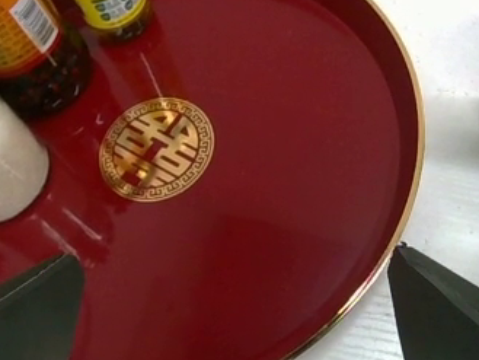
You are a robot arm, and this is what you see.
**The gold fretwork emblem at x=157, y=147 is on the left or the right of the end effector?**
left

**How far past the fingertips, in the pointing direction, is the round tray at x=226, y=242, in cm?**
9.2 centimetres

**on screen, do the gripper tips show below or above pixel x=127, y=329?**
above

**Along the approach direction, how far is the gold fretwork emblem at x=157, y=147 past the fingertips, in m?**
0.155 metres

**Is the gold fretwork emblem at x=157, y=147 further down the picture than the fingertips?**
no

